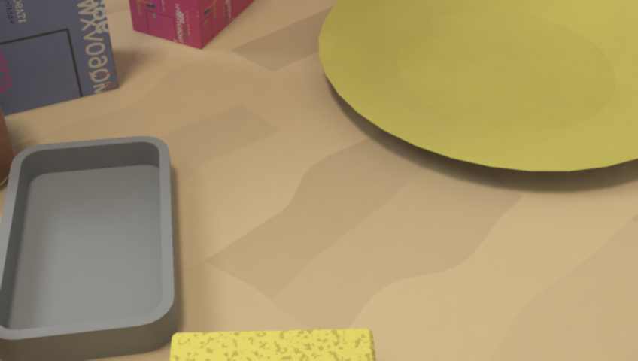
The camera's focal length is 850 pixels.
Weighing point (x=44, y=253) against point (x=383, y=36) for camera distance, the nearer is point (x=44, y=253).
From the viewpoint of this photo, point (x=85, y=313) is 417 mm away.
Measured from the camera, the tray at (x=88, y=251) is 449 mm away.
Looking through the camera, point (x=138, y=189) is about 486 mm away.
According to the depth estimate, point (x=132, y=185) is 489 mm from the camera.
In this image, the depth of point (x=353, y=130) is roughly 535 mm.
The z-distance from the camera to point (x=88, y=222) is 465 mm.
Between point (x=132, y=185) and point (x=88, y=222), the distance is 36 mm.
